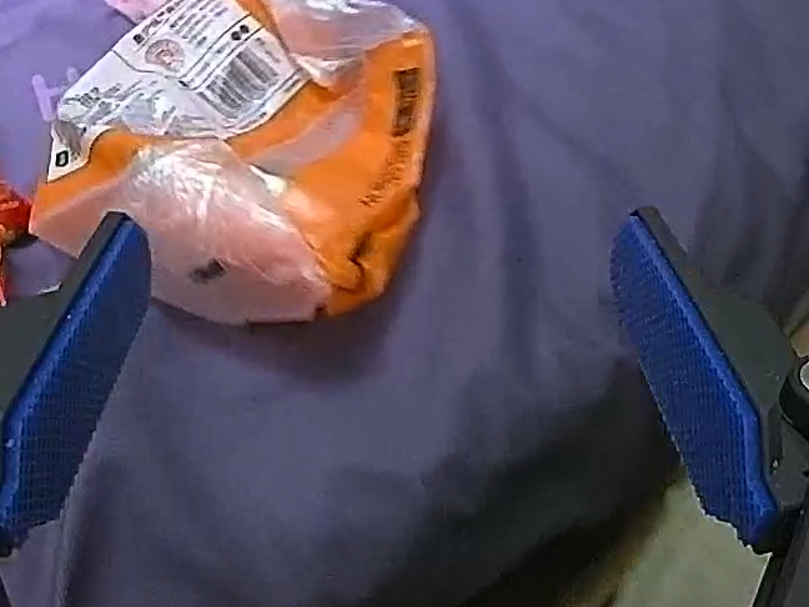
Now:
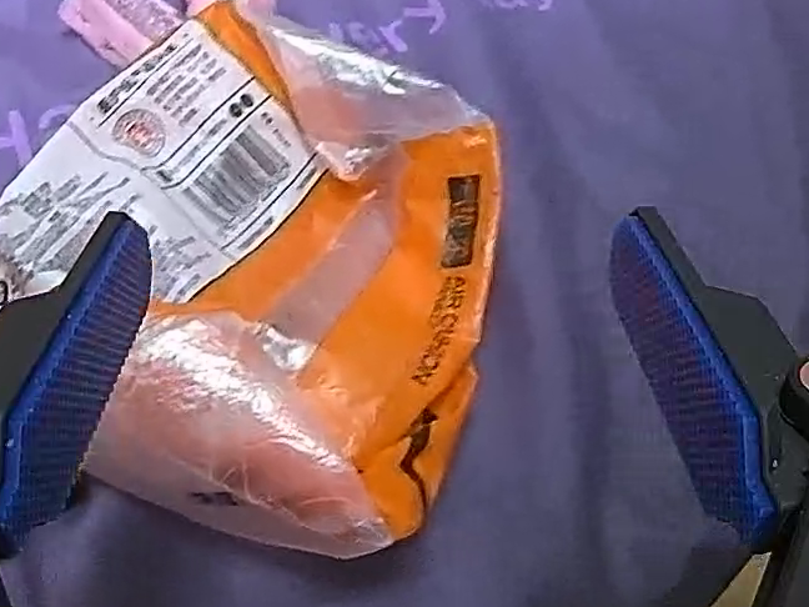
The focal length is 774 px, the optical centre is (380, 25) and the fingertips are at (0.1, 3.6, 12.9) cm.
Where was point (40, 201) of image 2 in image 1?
[91, 98]
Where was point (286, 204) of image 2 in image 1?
[276, 102]
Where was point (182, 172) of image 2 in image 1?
[197, 81]
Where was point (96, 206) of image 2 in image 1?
[131, 98]
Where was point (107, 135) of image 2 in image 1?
[141, 58]
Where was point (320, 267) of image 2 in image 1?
[300, 140]
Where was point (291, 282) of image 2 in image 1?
[276, 146]
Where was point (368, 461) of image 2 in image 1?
[322, 246]
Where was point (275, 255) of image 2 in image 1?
[266, 132]
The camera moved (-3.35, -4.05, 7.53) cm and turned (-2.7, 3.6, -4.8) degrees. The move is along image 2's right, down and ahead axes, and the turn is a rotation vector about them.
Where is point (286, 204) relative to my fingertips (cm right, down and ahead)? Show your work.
Same point in image 1: (276, 102)
Lens distortion: small
With the camera's turn undone = (276, 102) rotated by (2.7, -3.6, 4.8) degrees = (222, 55)
Disparity in y = 55 - 204 = -149 px
Pixels from centre = 55 - 25 = 30 px
Depth = (focal length * move down - pixels from centre * move ahead) / disparity = (774 * (-4.05) - 30 * 7.53) / (-149) = (-3134.7 - 225.9) / (-149) = -3360.6 / (-149) = 22.6 cm
Right of the camera = (x - centre x) * depth / focal length = (286 - 380) * 22.6 / 774 = -2.7 cm
Down from the camera = (y - centre y) * depth / focal length = (204 - 25) * 22.6 / 774 = 5.2 cm
Offset = (right, down, depth) - fingertips = (-2.7, 5.2, 22.6) - (0.1, 3.6, 12.9) = (-2.8, 1.6, 9.7) cm
If I closed now, would that point be between the fingertips? no
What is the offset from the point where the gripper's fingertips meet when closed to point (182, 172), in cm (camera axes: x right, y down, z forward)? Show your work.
Same point in image 1: (197, 81)
Lens distortion: small
With the camera's turn undone = (197, 81) rotated by (2.7, -3.6, 4.8) degrees = (143, 27)
Disparity in y = 27 - 172 = -145 px
Pixels from centre = 27 - 25 = 2 px
Depth = (focal length * move down - pixels from centre * move ahead) / disparity = (774 * (-4.05) - 2 * 7.53) / (-145) = (-3134.7 - 15.06) / (-145) = -3149.76 / (-145) = 21.7 cm
Right of the camera: about -5.7 cm
Down from the camera: about 4.3 cm
Offset = (right, down, depth) - fingertips = (-5.7, 4.3, 21.7) - (0.1, 3.6, 12.9) = (-5.8, 0.7, 8.8) cm
If I closed now, would that point be between the fingertips? no
